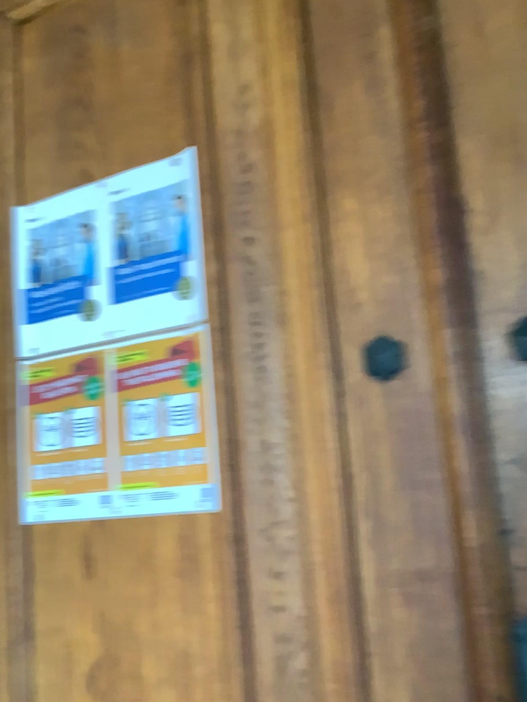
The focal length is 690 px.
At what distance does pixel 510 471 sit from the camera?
88 centimetres

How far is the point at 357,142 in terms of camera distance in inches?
41.4

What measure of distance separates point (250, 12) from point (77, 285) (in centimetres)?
56

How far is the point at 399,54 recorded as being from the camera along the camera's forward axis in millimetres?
1021

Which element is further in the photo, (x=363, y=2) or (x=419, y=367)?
(x=363, y=2)

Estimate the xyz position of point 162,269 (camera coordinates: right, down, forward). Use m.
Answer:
(-0.17, -0.14, 1.19)

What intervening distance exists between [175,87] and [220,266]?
0.36 m

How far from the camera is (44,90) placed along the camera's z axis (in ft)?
4.55

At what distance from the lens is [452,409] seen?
2.99 feet

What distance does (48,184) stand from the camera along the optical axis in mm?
1352

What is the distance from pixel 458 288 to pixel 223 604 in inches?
22.8

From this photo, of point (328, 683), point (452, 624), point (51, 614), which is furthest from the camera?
point (51, 614)

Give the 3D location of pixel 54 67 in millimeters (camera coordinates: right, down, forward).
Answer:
(-413, -560, 1385)

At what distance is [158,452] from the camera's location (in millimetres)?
1145

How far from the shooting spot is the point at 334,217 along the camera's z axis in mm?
1050

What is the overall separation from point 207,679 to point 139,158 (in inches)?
34.6

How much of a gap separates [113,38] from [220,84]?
30 centimetres

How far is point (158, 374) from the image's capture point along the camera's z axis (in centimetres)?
116

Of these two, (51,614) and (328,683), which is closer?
(328,683)

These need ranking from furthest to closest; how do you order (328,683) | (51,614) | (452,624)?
(51,614) → (328,683) → (452,624)

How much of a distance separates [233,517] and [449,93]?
690 mm

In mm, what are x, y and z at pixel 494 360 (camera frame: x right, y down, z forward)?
(306, 13, 912)
